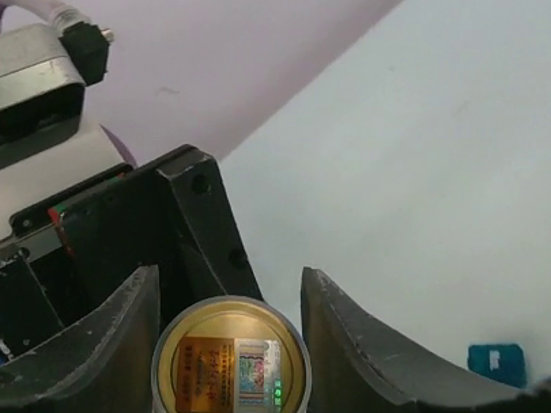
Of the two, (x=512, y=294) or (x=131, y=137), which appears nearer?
(x=512, y=294)

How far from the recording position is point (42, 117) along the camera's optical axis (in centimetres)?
17.2

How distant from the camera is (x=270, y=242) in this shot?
65.6cm

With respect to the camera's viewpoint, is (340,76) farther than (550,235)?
Yes

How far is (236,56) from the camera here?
2.580 ft

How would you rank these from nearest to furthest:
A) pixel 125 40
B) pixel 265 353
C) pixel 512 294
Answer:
pixel 265 353 < pixel 512 294 < pixel 125 40

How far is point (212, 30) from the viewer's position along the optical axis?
2.468 feet

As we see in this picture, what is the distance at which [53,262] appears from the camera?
189 mm

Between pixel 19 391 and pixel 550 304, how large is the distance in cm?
46.7

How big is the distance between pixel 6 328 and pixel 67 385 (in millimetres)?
128

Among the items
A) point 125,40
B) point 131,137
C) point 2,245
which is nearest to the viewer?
point 2,245

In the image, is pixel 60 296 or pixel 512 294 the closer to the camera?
pixel 60 296

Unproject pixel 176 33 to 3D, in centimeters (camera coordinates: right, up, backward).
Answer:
(-13.8, 23.9, -73.0)

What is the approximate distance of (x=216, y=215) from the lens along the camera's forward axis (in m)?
0.210

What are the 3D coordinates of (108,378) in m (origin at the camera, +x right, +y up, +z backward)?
(-0.024, -0.024, -0.073)

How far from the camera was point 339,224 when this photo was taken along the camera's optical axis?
2.022 ft

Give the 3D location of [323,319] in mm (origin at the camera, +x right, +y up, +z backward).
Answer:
(9, -23, -106)

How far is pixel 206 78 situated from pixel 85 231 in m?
0.621

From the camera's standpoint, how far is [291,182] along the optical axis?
0.700 metres

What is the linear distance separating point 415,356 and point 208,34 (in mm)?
729

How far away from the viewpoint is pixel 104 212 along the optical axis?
0.194 meters

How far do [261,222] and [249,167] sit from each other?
0.362ft

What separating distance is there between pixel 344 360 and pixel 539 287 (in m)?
0.436
